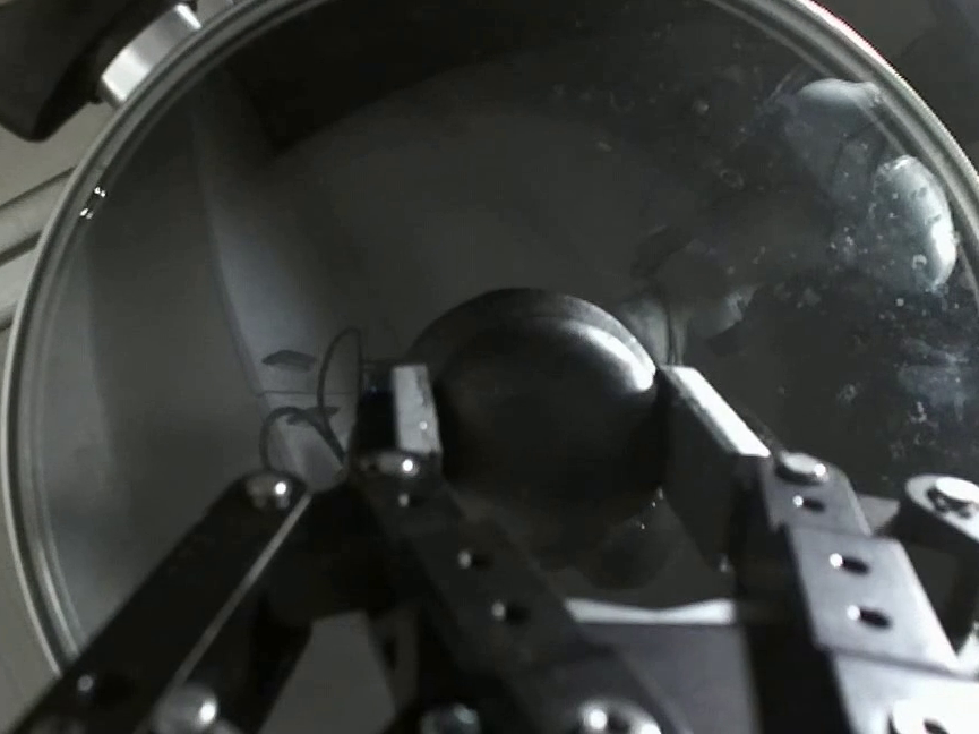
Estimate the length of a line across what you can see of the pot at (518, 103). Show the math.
Real size ≈ 24.2 cm
Opposite edges: (28, 286), (958, 146)
Size in pixels = √((958 − 28)² + (286 − 146)²) = 940 px
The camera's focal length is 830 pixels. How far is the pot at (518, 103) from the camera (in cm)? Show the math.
Distance from the camera = focal length × real size ÷ size in pixels = 830 × 24.2 ÷ 940 = 21.4 cm
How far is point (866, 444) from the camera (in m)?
0.214
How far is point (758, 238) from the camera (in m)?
0.219
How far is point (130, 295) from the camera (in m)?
0.228
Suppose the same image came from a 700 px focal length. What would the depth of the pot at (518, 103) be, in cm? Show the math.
Distance from the camera = focal length × real size ÷ size in pixels = 700 × 24.2 ÷ 940 = 18.0 cm
